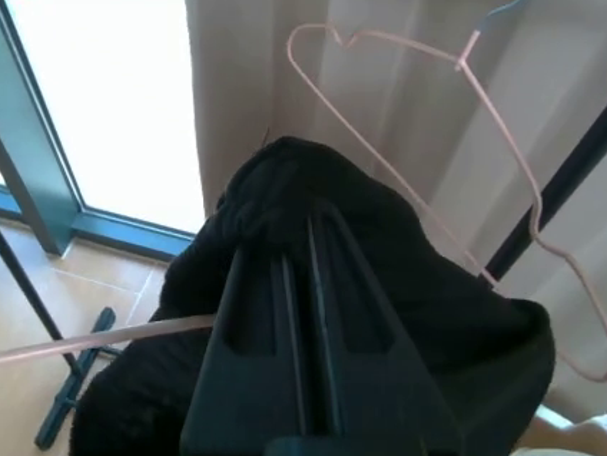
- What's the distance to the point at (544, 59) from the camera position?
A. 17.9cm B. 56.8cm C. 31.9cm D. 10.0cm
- B.
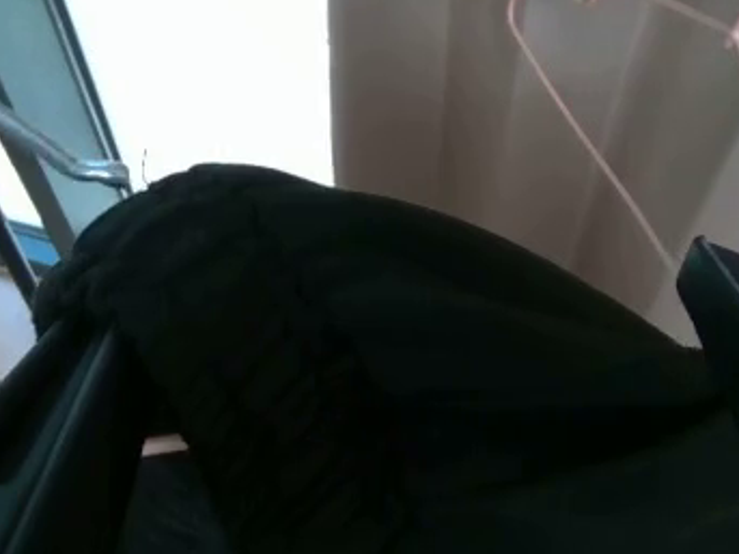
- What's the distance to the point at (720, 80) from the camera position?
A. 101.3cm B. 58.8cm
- B.
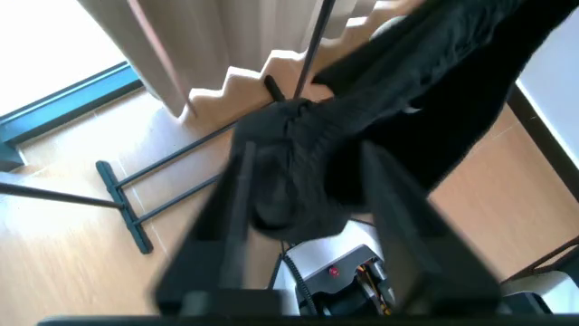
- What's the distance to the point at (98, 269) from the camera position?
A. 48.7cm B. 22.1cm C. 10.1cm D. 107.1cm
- D.
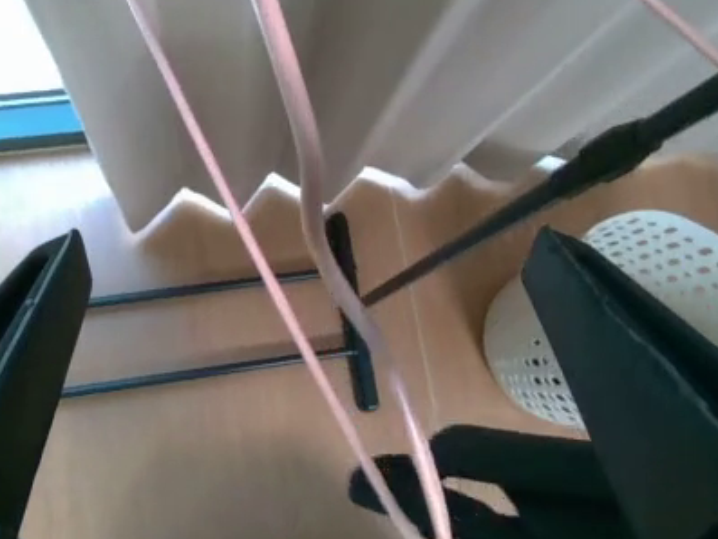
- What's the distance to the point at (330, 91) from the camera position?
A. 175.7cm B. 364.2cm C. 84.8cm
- C.
